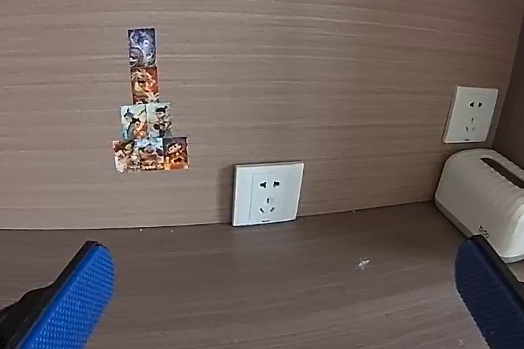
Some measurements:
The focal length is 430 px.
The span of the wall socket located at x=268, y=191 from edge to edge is 8 cm.
